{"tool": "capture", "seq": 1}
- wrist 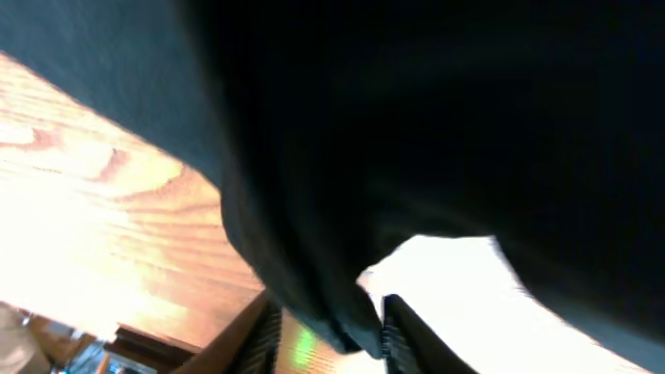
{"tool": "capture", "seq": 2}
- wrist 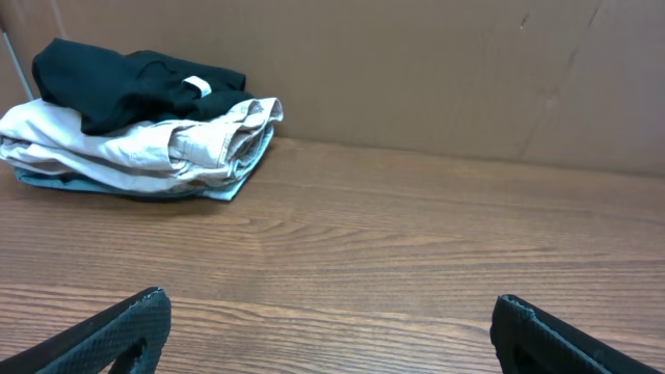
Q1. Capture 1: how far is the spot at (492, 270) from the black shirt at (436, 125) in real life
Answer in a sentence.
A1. The distance separating the black shirt at (436, 125) and the spot at (492, 270) is roughly 52 millimetres.

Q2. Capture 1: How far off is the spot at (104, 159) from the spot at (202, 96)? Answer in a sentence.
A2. Between the spot at (202, 96) and the spot at (104, 159), the distance is 68 millimetres.

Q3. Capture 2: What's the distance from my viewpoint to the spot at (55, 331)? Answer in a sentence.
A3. Relative to the camera, the spot at (55, 331) sits at a depth of 255 millimetres.

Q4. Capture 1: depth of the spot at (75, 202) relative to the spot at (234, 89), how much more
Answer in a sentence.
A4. From the viewpoint, the spot at (75, 202) is farther than the spot at (234, 89) by approximately 74 millimetres.

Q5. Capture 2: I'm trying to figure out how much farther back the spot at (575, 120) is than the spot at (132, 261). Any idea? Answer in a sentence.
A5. From the camera, the spot at (575, 120) is more distant than the spot at (132, 261) by 262 millimetres.

